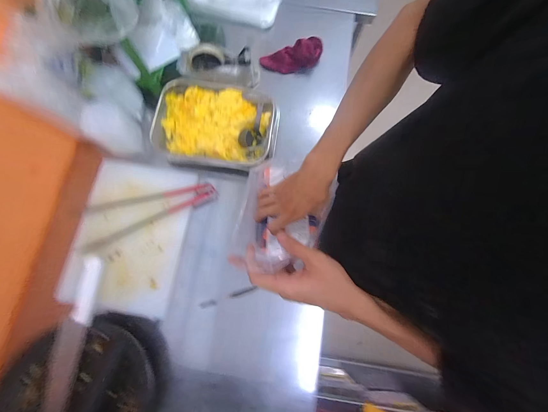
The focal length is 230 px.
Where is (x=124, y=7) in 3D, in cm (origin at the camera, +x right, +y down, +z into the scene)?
(-26.4, -35.0, 41.0)

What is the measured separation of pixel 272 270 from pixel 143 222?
415 mm

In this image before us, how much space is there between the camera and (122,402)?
472 millimetres

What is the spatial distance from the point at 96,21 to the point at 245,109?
0.321 m

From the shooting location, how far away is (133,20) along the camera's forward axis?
1.400 feet

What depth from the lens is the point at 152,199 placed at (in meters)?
0.575

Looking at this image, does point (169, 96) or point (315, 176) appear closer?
point (315, 176)

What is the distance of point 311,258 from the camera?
28.9cm

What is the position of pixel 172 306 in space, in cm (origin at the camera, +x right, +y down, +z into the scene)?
(-23.7, 23.5, 54.1)

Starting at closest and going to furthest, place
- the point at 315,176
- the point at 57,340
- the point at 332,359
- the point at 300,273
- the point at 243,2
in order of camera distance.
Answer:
the point at 300,273 → the point at 315,176 → the point at 57,340 → the point at 243,2 → the point at 332,359

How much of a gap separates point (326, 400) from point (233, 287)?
0.635 metres

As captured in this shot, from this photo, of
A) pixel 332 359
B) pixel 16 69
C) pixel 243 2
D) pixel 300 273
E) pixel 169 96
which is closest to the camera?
pixel 300 273

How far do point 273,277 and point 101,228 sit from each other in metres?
0.487

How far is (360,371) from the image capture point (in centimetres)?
122.8

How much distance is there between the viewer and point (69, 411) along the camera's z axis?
0.446 meters

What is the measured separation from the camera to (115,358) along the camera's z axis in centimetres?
48.9

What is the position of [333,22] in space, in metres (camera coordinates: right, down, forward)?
(0.200, -0.613, 0.778)

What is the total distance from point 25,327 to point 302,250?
63.4cm

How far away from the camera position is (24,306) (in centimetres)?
51.0

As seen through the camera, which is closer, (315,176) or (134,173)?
(315,176)

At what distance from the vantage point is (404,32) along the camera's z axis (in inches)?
12.55

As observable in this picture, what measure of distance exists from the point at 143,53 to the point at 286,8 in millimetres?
485
